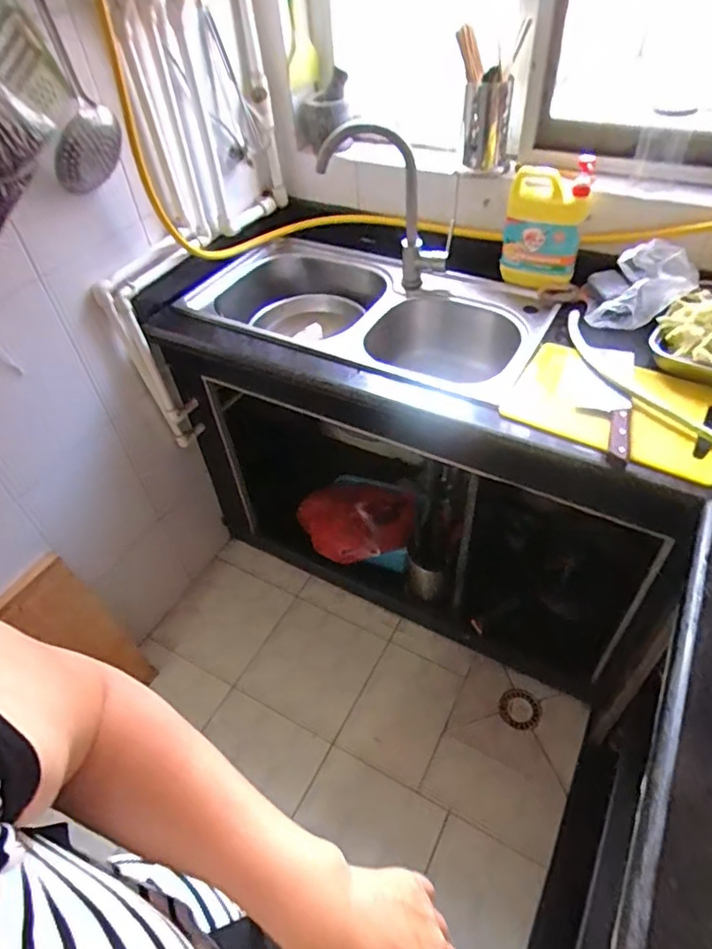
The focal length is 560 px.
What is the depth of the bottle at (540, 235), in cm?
108.1
